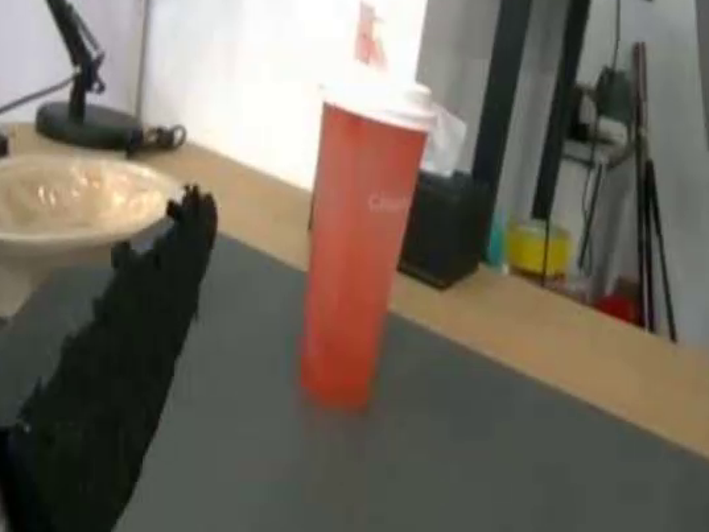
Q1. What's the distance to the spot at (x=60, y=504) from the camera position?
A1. around 84mm

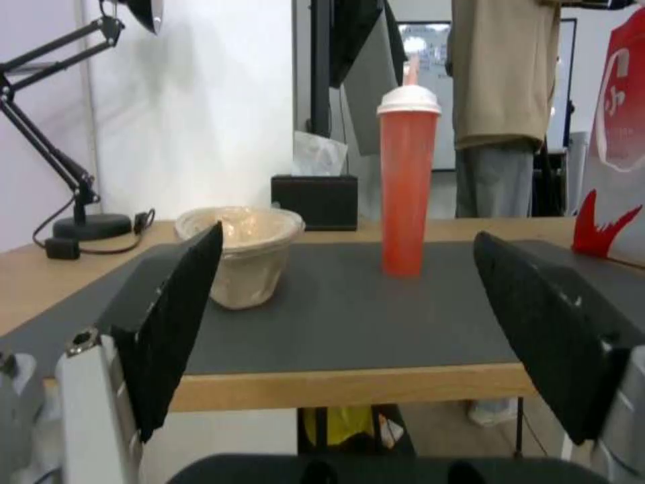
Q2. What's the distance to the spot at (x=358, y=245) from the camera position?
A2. around 627mm

